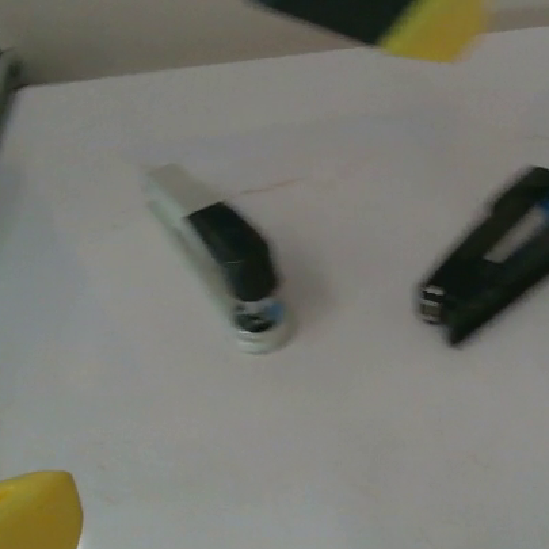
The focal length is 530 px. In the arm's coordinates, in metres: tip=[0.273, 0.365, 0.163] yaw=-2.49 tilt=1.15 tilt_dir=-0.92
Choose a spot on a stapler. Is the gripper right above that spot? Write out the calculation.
Stapler: at (218, 262)
Where the gripper would land: below the image
Error right in the image ≈ -0.062 m
Error up in the image ≈ 0.156 m
Image right, in the arm's axes = (cos(yaw), sin(yaw)) = (cos(-2.49), sin(-2.49)) = (-0.795, -0.606)
Image up, in the arm's axes = (-sin(yaw), cos(yaw)) = (0.606, -0.795)
Move = error right × image right + error up × image up = -0.062 × (-0.795, -0.606) + 0.156 × (0.606, -0.795) = (0.144, -0.086) m
New position = tip + move = (0.273, 0.365) + (0.144, -0.086) = (0.417, 0.279) m
Distance to move = √(0.144² + (-0.086)²) = 0.168 m
Lined up (within 0.02 m)? 0.168 ≥ 0.02, so no
